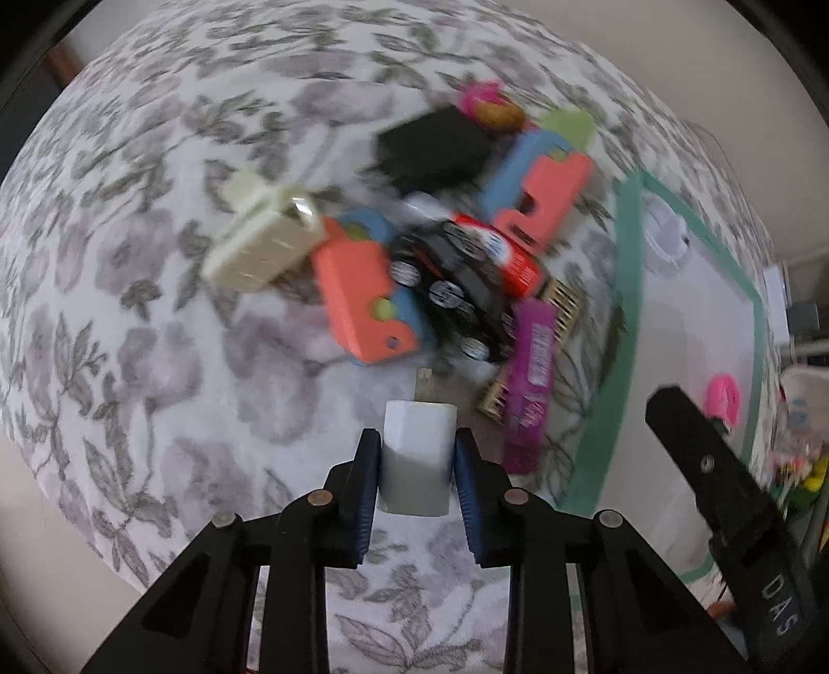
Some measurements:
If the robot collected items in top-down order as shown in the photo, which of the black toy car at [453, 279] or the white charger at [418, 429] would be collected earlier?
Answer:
The black toy car
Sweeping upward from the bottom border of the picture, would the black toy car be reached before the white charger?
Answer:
No
